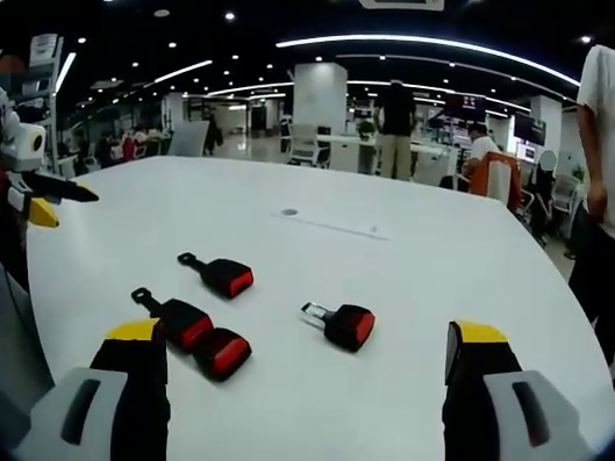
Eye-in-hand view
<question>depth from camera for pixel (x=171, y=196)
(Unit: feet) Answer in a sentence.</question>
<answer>The camera sees pixel (x=171, y=196) at a depth of 2.4 feet.</answer>
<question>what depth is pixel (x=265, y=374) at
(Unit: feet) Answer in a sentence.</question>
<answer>From where the picture was taken, pixel (x=265, y=374) is about 0.7 feet away.</answer>
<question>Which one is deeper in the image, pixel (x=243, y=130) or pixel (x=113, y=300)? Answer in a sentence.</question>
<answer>As for pixel (x=113, y=300) and pixel (x=243, y=130), the farther away is pixel (x=243, y=130).</answer>
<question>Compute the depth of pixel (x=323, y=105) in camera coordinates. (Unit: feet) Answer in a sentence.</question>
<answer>Pixel (x=323, y=105) appears at a camera distance of 16.0 feet.</answer>
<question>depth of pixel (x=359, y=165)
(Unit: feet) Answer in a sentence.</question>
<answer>Pixel (x=359, y=165) has a depth from the camera of 12.1 feet.</answer>
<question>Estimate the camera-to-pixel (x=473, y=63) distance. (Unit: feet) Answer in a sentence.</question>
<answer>The camera sees pixel (x=473, y=63) at a depth of 11.2 feet.</answer>
